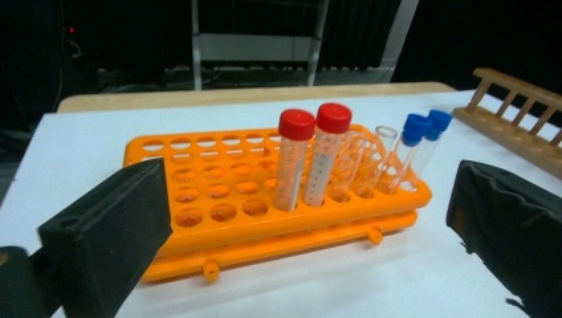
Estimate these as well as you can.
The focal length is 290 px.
**Question:** Give your best guess for how wide the blue cap at (418, 123) is. Use millimetres. A rough figure will do.
**Answer:** 14 mm

**Question:** Could you work out the distance between the red cap at (297, 122) and the wooden rack at (521, 141), in millimetres? A rough figure will do.
**Answer:** 440 mm

**Question:** What does the blue cap at (418, 123) measure lengthwise, in millimetres? A rough figure will do.
**Answer:** 23 mm

**Question:** I'm curious how wide the red cap at (297, 122) is. Use millimetres. A rough figure will do.
**Answer:** 21 mm

